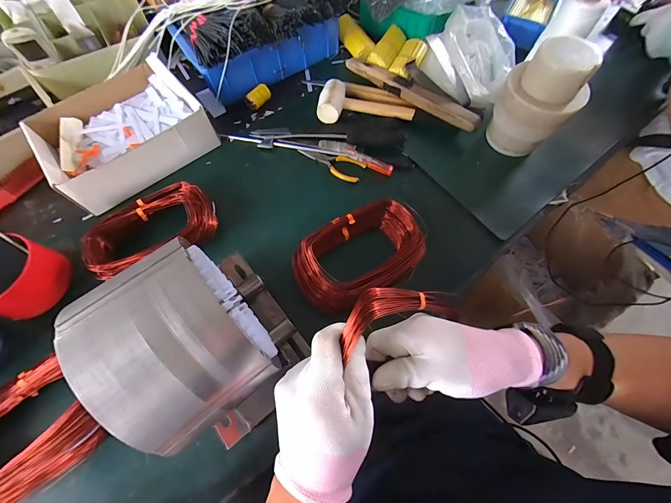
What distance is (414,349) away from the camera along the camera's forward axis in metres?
0.260

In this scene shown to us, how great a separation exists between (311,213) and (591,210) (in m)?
0.866

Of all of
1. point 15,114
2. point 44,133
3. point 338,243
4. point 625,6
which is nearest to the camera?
point 338,243

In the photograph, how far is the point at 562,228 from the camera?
902mm

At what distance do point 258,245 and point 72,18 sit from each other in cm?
55.9

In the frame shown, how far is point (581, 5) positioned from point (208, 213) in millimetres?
624

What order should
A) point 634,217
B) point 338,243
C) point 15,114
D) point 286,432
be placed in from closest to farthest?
point 286,432
point 338,243
point 15,114
point 634,217

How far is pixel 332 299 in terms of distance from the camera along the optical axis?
15.32 inches

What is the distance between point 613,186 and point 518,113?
0.550 metres

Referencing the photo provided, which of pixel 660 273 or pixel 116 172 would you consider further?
pixel 660 273

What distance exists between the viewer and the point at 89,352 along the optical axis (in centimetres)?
19.5

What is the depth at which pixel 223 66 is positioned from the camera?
0.502 metres

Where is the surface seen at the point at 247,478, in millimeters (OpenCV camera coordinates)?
(-102, 263, 340)

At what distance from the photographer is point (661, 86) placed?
55.0 centimetres

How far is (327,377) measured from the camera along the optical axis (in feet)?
0.701

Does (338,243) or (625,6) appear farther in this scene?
(625,6)

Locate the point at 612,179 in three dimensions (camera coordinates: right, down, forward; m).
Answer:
(0.702, -0.182, 0.743)

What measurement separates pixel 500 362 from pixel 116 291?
30.4 cm

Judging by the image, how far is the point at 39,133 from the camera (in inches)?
19.24

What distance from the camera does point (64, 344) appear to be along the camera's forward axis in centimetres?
19.8

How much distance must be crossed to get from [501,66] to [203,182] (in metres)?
0.577

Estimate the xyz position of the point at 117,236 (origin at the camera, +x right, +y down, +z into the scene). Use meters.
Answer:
(-0.337, -0.024, 0.453)

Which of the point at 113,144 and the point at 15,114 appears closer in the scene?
the point at 113,144
